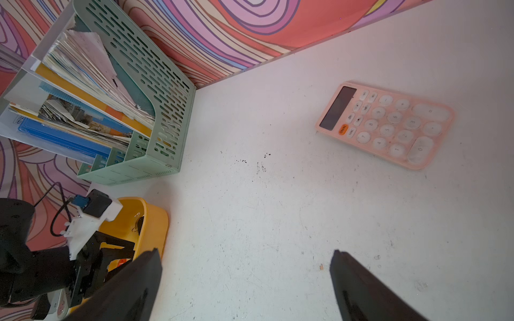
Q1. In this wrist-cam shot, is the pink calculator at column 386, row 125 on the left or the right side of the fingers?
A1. right

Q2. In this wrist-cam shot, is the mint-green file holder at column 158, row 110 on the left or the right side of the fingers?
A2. left

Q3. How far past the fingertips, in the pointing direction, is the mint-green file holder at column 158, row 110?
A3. 35.7 cm

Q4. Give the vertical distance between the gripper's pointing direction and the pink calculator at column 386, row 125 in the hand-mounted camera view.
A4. 1.9 cm up

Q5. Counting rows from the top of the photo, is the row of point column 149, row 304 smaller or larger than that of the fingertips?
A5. larger

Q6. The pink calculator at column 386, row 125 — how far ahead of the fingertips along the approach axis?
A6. 17.4 cm

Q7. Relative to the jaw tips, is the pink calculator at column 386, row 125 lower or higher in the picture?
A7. higher

